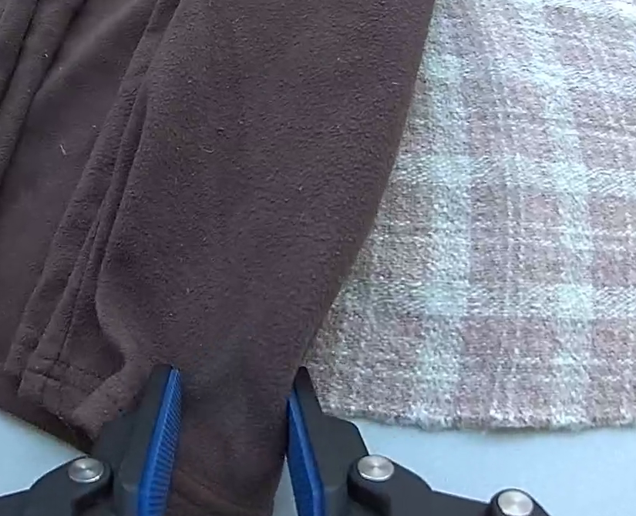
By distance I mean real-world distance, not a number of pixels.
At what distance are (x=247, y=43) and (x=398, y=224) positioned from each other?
7.5 cm

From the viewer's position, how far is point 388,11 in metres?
0.140

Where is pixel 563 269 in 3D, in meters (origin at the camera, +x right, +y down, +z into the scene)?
(0.077, 0.003, 0.135)

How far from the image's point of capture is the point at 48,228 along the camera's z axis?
6.32 inches

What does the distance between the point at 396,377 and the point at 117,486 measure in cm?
8.5

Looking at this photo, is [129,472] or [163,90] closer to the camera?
[129,472]

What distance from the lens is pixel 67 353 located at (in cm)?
14.0

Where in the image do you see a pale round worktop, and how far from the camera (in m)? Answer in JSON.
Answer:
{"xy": [572, 484], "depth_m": 0.118}

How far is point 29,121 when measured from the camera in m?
0.171

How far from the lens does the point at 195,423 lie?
122mm

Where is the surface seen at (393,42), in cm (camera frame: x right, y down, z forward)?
(2.6, -6.7, 13.8)

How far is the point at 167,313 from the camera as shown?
132 mm

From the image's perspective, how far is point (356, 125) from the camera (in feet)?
0.440

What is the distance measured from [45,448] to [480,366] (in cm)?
15.2

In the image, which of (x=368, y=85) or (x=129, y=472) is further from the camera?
(x=368, y=85)

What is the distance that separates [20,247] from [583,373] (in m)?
0.205

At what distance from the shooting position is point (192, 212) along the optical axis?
0.444 feet
